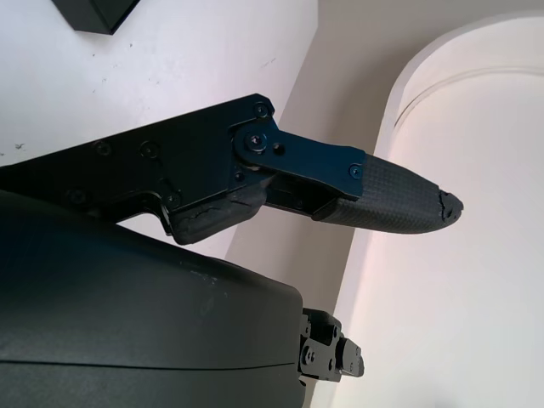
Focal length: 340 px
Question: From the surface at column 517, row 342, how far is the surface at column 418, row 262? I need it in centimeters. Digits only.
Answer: 25

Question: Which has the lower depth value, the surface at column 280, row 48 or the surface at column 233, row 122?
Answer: surface at column 233, row 122

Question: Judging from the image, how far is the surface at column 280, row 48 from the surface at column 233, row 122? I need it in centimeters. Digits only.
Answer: 63

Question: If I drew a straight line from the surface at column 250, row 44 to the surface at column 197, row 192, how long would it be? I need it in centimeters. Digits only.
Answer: 52

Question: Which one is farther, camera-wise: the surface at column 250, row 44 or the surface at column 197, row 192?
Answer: surface at column 250, row 44

